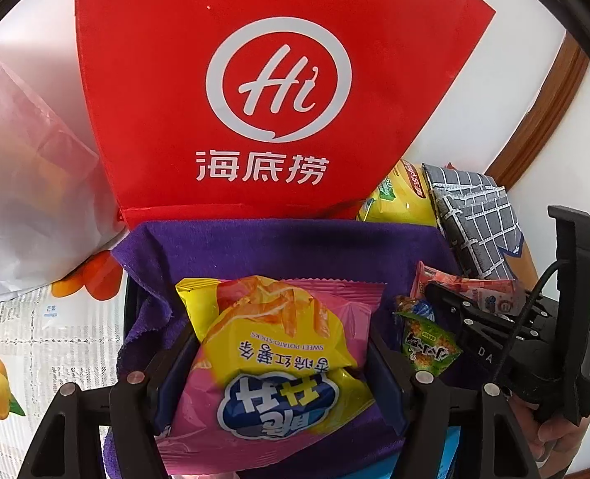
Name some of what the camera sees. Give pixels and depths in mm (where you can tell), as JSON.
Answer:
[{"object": "purple cloth-lined bin", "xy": [284, 238], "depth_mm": 228}, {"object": "white plastic bag", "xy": [14, 171]}, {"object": "red Haidilao paper bag", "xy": [275, 97], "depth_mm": 132}, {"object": "red packet", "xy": [466, 283], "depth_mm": 188}, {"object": "small green snack packet", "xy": [429, 345], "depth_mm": 177}]

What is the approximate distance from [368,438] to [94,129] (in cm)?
29.5

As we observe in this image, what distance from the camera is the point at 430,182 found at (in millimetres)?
319

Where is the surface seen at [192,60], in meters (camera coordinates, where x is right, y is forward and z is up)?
(-0.050, 0.099, 0.093)

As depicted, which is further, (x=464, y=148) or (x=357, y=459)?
(x=464, y=148)

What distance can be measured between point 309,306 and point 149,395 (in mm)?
65

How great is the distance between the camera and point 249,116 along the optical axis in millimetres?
140

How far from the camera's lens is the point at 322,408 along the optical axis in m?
0.076

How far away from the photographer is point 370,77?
12.8 cm

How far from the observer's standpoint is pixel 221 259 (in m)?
0.214

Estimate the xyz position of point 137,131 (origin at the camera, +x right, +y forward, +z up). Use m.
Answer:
(-0.093, 0.122, 0.067)

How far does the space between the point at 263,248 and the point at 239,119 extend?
0.119 meters

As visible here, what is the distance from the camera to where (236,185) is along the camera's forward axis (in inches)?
7.22

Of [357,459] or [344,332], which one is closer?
[344,332]

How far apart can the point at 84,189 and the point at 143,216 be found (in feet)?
0.193

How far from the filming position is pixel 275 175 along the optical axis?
0.605 feet

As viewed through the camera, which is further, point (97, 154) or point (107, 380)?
point (97, 154)

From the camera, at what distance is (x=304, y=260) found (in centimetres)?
24.0
